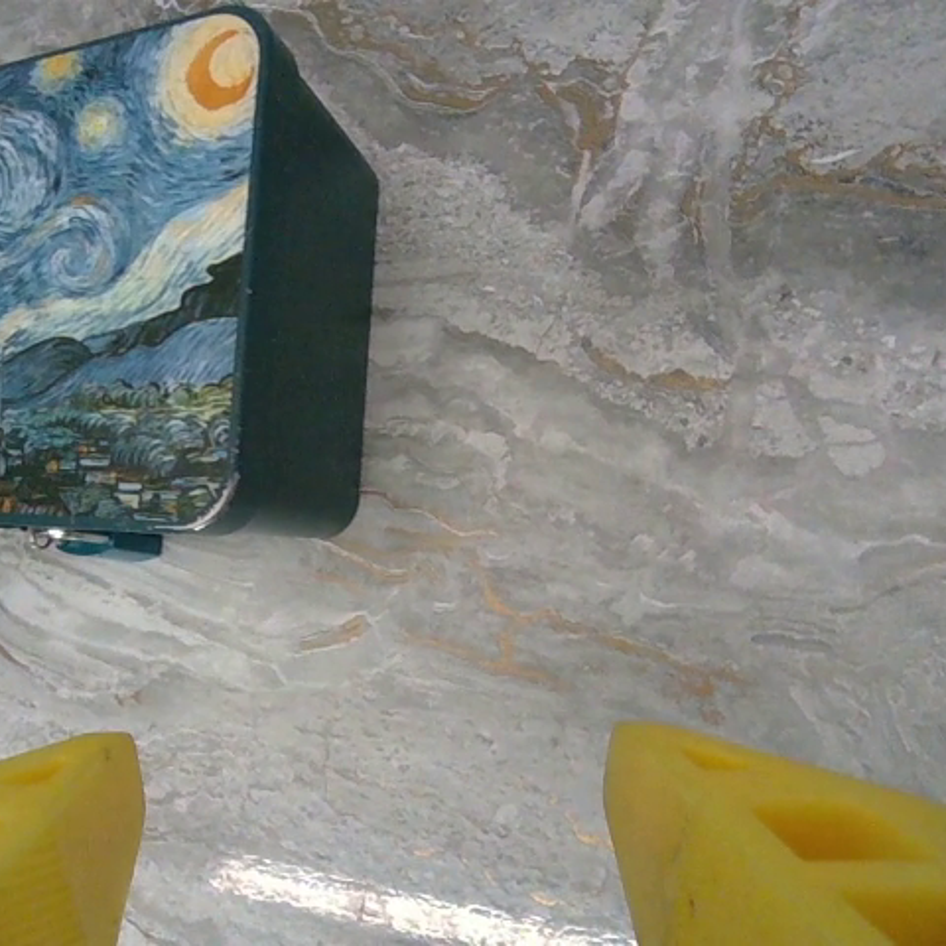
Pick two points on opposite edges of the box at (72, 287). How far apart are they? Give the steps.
Real size ~ 12.8 cm
Endpoints: (57, 529), (88, 43)
Size in pixels = sqrt((88 - 57)**2 + (529 - 43)**2) = 487 px
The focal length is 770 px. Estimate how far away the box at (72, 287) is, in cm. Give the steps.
Depth = focal length * real size / size in pixels = 770 * 12.8 / 487 = 20.2 cm
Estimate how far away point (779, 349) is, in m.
0.197
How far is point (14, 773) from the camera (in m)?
0.080
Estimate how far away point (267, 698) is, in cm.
24.1
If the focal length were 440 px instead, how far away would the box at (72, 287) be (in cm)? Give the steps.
Depth = focal length * real size / size in pixels = 440 * 12.8 / 487 = 11.6 cm
